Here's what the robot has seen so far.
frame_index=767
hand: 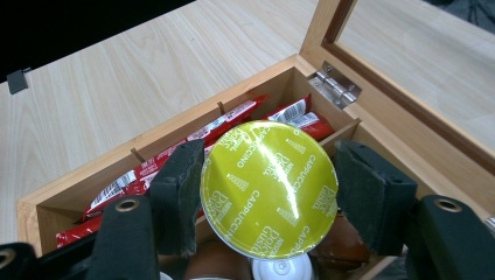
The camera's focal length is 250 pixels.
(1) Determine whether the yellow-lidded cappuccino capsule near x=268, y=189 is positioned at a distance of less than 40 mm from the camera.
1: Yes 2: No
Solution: 2
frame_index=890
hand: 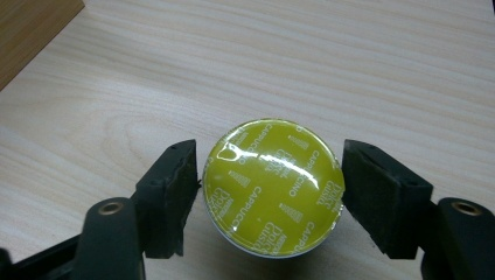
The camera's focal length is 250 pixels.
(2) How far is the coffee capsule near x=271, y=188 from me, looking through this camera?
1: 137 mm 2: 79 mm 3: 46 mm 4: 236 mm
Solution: 2
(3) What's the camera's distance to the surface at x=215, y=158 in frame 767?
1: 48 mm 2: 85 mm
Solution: 2
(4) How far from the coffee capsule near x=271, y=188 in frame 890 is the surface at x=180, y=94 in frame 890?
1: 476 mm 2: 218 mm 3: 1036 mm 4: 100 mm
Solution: 4
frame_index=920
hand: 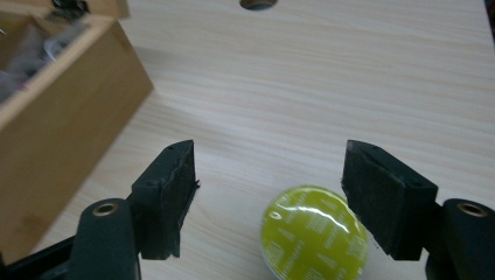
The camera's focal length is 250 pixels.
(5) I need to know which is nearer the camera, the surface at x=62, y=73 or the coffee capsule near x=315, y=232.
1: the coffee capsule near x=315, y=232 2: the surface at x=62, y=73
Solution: 1
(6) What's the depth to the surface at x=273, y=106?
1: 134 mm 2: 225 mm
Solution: 2
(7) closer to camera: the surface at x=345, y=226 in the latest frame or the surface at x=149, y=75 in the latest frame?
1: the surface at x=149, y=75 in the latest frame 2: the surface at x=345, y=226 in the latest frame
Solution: 2
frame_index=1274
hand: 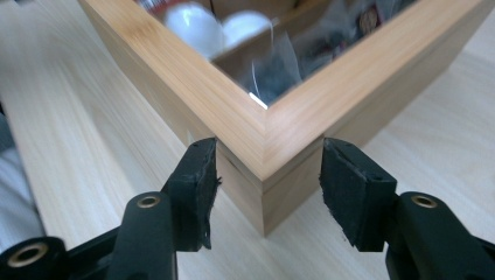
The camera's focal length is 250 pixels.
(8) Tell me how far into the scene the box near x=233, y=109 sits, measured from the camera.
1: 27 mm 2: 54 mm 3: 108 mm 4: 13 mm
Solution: 3
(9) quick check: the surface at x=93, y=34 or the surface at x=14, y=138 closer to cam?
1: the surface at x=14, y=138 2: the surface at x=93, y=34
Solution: 1
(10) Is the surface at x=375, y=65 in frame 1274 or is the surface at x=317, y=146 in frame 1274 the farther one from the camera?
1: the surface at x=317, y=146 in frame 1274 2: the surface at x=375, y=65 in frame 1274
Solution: 2
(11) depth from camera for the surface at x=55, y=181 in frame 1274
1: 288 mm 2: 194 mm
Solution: 2
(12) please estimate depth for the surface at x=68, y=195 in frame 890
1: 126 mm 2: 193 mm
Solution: 1
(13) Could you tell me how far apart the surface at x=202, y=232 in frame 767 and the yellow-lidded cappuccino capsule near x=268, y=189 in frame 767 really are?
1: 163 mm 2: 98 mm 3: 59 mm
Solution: 2
